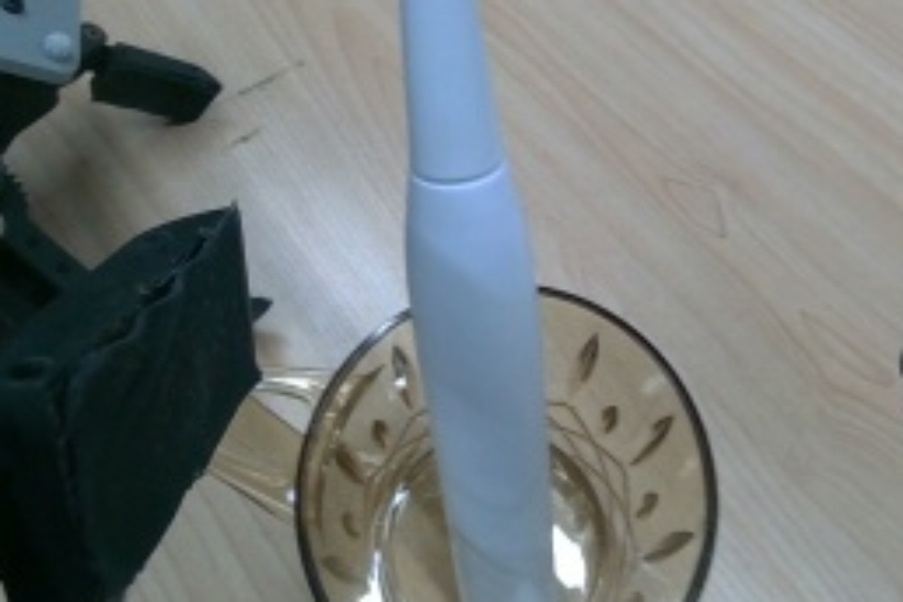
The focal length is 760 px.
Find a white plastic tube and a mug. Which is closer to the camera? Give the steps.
White plastic tube: at (470, 271), depth ≈ 12.6 cm
Mug: at (621, 404), depth ≈ 17.9 cm
Compare the depths: 12.6 < 17.9
Closer to the camera: white plastic tube
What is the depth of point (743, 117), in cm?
31.0
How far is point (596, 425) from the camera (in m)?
0.199
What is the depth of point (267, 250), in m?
0.274
